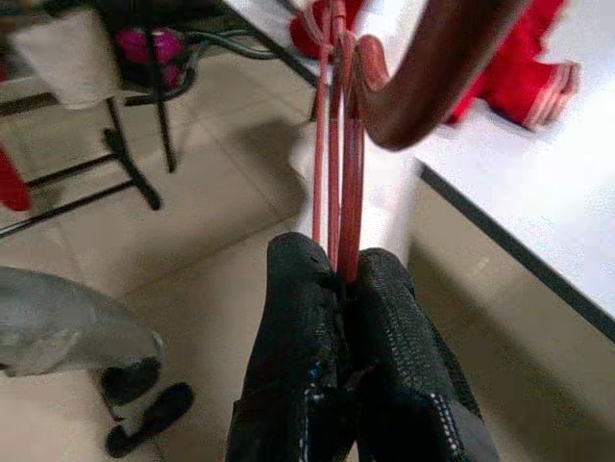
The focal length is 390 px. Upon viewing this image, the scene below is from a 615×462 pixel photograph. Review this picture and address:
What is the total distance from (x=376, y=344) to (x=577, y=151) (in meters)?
0.39

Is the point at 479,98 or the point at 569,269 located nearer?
the point at 569,269

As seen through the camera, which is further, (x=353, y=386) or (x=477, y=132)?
(x=477, y=132)

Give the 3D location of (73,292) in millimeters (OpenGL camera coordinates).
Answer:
(-280, -77, -457)

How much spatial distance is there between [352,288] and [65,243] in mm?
1129

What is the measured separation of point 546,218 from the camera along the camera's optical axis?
29.3 centimetres

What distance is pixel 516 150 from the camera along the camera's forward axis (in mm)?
344

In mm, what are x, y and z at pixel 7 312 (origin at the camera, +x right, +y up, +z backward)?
(-298, -84, -380)

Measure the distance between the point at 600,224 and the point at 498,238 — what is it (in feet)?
0.27

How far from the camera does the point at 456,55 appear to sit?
4.5cm

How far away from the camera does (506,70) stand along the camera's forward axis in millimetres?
371

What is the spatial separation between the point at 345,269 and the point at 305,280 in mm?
11

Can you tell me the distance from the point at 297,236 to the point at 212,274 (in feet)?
3.06

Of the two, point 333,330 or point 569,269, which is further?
point 569,269

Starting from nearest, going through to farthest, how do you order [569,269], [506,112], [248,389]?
[248,389], [569,269], [506,112]

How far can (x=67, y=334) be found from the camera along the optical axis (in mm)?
430

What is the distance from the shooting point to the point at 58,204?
1.09 metres

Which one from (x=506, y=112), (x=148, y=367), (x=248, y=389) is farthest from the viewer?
(x=148, y=367)

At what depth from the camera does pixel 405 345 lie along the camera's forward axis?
6.0 centimetres

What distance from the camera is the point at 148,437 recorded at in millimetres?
747

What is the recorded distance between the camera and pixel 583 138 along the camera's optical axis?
14.60 inches

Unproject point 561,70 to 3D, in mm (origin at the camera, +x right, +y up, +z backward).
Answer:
(244, 151, -376)
